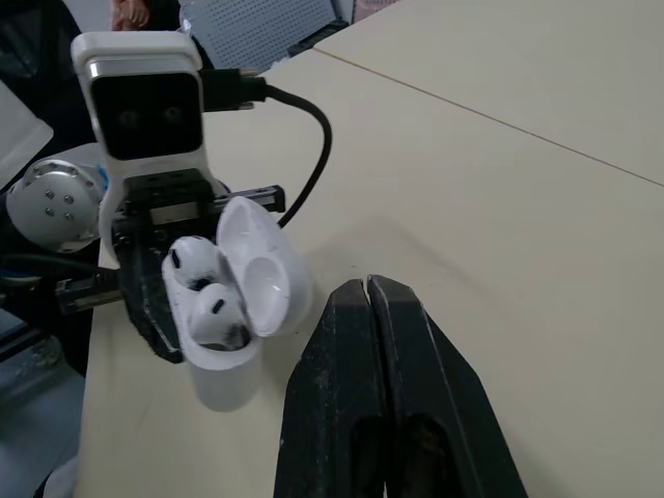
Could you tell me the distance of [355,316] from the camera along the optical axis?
74 mm

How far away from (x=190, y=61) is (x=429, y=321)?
0.452 ft

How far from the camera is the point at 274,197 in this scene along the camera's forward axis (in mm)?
204

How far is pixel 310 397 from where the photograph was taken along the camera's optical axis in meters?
0.062

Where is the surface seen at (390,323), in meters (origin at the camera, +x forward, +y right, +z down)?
(0.073, 0.010, 0.013)

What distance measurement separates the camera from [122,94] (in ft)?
0.478

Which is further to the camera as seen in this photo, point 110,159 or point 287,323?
point 110,159

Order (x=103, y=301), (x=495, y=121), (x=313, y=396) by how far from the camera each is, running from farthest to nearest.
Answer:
(x=495, y=121), (x=103, y=301), (x=313, y=396)

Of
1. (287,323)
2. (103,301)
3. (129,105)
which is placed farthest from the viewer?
(103,301)

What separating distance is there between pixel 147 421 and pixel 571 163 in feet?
1.022

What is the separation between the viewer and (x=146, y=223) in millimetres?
171

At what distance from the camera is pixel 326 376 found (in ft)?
0.210

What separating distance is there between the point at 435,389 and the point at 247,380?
5.8cm

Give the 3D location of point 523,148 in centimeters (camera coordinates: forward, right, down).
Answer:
(29.7, 14.0, -7.7)

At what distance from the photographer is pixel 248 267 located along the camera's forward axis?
10.4 centimetres

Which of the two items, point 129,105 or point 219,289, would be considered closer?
point 219,289

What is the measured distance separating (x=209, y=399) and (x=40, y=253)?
0.740ft

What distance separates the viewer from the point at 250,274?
0.338 feet

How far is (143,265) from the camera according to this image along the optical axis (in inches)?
6.22

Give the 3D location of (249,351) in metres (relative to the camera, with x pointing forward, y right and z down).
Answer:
(0.103, -0.022, 0.025)

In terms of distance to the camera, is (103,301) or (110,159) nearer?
(110,159)

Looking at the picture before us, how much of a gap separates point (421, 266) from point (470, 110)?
7.50 inches

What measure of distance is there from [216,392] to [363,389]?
0.057 meters
